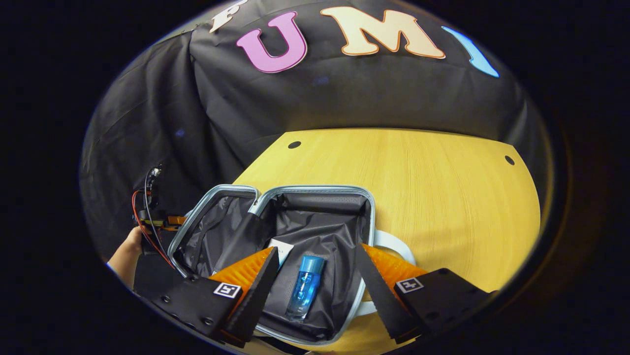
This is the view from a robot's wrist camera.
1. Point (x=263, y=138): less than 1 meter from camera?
yes
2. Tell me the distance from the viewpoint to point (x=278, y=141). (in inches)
27.7 inches from the camera.
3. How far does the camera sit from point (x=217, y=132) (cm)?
Roughly 74.0 centimeters from the viewpoint.
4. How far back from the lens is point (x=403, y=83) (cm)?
Roughly 37.3 centimeters from the viewpoint.
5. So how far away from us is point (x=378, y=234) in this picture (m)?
The camera is 0.234 meters from point (x=378, y=234).
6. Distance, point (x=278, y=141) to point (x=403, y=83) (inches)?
Looks like 23.7 inches.
